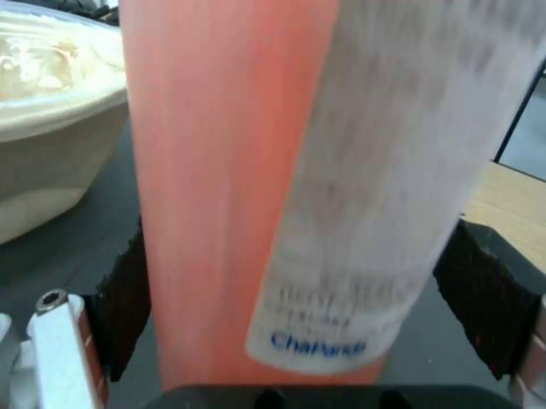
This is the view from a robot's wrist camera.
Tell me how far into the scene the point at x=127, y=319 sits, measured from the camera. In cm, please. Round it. 8 cm
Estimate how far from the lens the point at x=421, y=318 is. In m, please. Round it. 0.18 m
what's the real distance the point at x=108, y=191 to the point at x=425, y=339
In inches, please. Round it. 9 in
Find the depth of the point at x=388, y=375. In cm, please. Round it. 15 cm
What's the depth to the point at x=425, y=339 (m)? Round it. 0.17 m
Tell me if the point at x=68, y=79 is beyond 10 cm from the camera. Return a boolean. true
